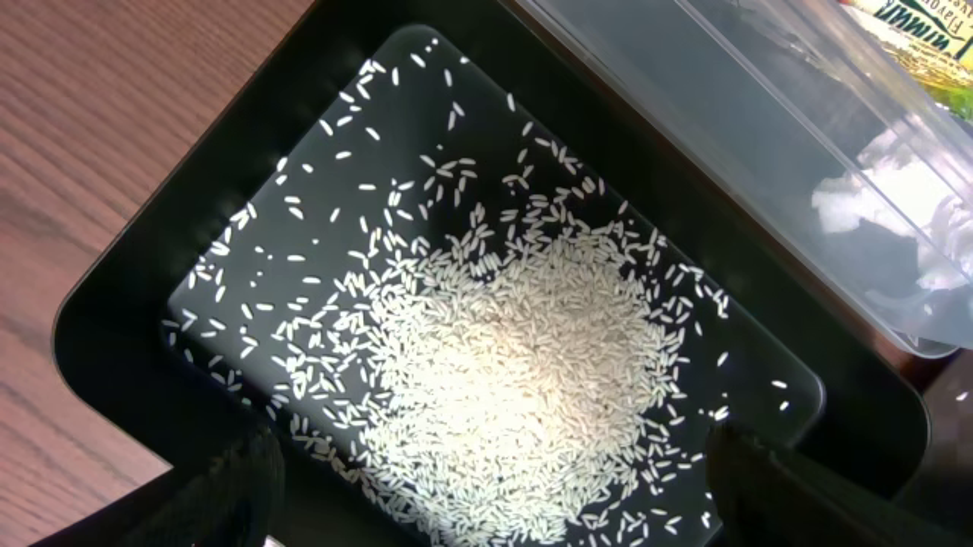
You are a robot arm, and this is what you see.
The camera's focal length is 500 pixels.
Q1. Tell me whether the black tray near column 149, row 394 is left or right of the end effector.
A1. left

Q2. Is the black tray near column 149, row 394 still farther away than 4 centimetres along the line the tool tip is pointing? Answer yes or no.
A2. yes

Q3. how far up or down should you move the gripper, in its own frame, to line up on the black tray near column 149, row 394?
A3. down by 5.3 centimetres

